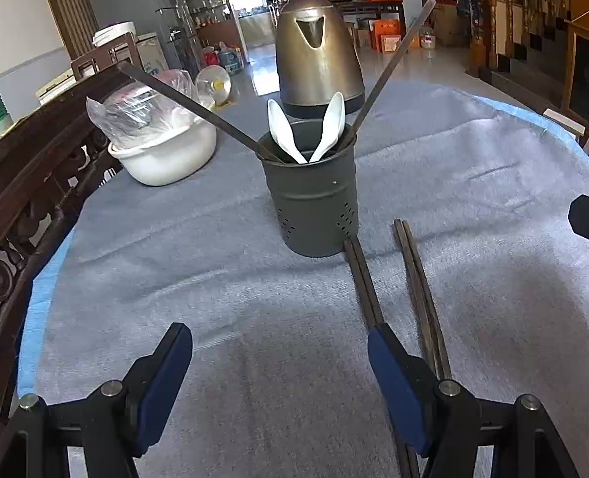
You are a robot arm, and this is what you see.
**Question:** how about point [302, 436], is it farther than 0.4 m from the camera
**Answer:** no

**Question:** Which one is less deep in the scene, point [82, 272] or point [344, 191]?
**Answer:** point [344, 191]

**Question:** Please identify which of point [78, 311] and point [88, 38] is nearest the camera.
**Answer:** point [78, 311]

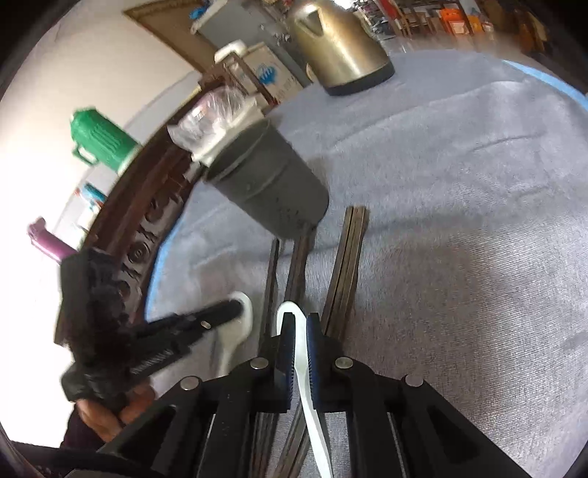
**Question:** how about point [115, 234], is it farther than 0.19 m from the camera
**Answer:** yes

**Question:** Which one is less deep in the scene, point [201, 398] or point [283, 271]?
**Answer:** point [201, 398]

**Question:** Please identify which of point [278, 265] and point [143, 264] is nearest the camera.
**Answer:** point [278, 265]

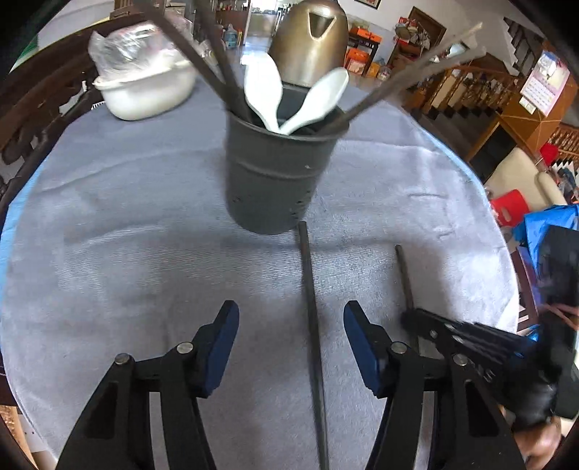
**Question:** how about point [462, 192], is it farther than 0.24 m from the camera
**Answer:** yes

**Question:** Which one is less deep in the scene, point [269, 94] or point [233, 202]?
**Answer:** point [269, 94]

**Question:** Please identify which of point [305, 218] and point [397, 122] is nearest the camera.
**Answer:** point [305, 218]

